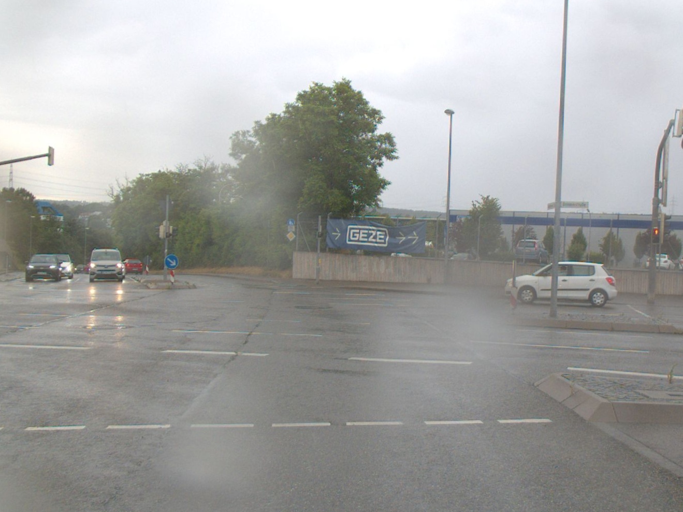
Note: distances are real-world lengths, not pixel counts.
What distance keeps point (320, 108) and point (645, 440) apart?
43.1m

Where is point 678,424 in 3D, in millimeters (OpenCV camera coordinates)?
(3140, 1498, 7659)

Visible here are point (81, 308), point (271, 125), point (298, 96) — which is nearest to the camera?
point (81, 308)

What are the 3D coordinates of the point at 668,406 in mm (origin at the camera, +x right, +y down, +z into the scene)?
(3147, 1375, 7909)

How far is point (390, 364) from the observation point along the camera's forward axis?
1162 centimetres

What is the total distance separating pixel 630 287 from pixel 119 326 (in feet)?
60.2

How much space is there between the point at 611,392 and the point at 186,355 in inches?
250

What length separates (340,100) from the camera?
49.7 meters

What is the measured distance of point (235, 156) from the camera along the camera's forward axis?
6825 cm

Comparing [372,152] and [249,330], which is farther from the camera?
[372,152]

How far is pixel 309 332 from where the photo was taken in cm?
1619

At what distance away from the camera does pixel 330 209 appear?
51013 millimetres

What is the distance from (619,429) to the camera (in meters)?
7.33

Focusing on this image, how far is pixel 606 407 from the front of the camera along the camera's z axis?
789 centimetres

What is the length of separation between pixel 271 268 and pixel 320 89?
44.4 ft

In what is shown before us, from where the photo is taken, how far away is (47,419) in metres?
7.75

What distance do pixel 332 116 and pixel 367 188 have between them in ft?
17.0

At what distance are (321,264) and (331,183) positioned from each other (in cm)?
655

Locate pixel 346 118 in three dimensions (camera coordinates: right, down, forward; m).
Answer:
(0.26, -7.65, 48.91)

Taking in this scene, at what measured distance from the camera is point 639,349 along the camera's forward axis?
14.3 meters

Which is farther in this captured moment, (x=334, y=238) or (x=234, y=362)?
(x=334, y=238)

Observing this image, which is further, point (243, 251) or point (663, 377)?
point (243, 251)

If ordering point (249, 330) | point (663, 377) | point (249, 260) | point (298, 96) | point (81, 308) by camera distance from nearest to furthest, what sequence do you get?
point (663, 377) → point (249, 330) → point (81, 308) → point (298, 96) → point (249, 260)
